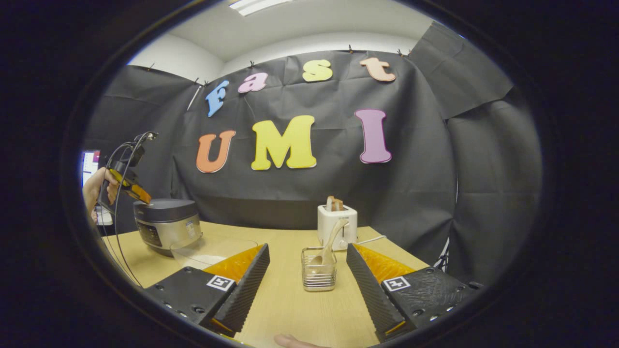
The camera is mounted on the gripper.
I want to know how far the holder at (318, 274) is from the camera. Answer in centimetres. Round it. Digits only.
27
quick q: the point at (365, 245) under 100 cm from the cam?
yes
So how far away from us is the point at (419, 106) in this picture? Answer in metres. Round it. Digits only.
0.56
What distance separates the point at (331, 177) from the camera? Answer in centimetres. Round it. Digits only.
69
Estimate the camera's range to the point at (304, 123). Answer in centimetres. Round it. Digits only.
73
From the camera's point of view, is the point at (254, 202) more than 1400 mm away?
no
